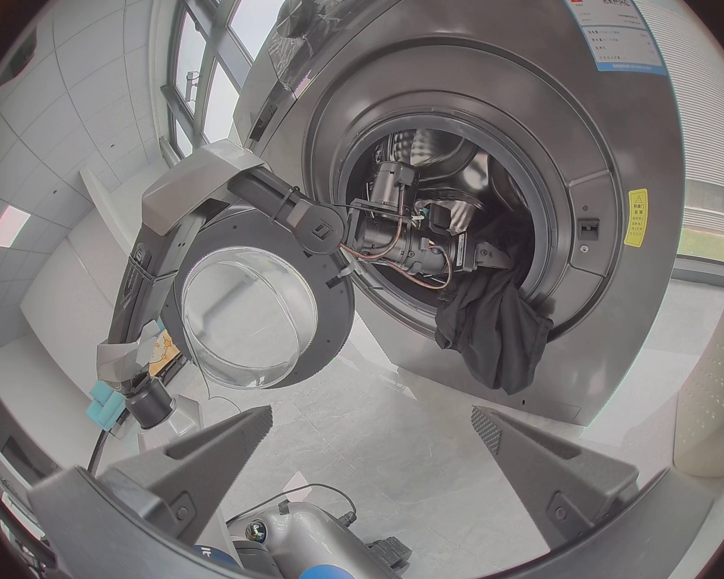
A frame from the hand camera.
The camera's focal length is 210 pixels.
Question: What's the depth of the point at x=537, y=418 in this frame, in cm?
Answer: 35.5 centimeters, roughly.

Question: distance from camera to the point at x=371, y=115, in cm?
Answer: It's roughly 20.4 centimeters from the lens.

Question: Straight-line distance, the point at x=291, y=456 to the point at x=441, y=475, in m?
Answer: Around 0.496 meters.

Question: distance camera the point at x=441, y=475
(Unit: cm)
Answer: That's 37.4 centimeters.

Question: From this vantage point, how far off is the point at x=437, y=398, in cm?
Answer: I'd say 54.2 centimeters.

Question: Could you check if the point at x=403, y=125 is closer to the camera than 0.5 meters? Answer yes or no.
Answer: Yes.

